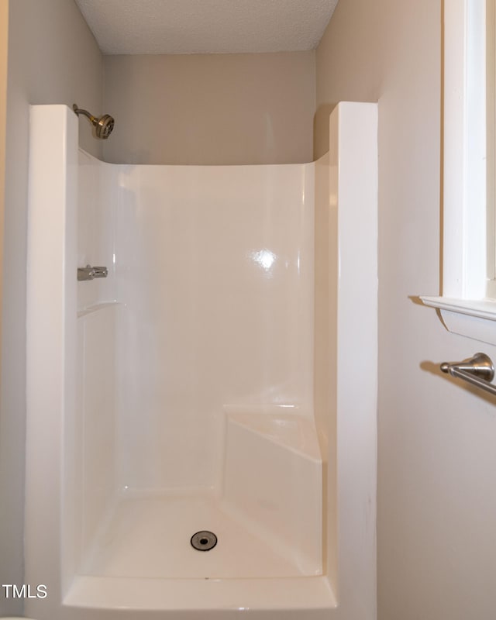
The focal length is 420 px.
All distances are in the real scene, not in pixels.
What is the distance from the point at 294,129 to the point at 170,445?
170 cm

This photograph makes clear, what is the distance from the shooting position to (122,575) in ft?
4.58

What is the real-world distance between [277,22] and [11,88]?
1274 mm

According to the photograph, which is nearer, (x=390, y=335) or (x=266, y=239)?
(x=390, y=335)

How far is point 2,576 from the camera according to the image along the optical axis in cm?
115

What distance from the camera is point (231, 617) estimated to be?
124 cm

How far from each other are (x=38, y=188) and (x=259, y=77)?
1.41 meters

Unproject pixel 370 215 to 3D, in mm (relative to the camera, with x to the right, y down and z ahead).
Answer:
(367, -281, 1245)

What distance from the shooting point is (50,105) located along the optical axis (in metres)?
1.30

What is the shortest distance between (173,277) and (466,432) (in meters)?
1.44

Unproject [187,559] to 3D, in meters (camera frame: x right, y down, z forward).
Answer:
(-0.22, 0.90, 1.51)

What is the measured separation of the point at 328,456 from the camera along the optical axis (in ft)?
4.44

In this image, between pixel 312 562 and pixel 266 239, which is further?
pixel 266 239

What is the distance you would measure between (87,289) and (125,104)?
3.58ft

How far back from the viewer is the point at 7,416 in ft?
3.77

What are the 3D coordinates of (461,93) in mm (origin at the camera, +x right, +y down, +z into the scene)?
(371, -377, 726)

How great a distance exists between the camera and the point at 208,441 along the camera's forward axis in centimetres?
196

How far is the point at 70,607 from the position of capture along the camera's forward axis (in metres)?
1.22

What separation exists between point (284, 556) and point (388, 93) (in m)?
1.55

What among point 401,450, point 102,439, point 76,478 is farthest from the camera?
point 102,439

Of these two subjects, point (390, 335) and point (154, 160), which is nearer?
point (390, 335)

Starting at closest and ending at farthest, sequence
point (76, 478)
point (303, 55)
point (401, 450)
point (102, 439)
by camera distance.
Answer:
point (401, 450), point (76, 478), point (102, 439), point (303, 55)

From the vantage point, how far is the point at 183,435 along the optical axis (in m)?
1.96
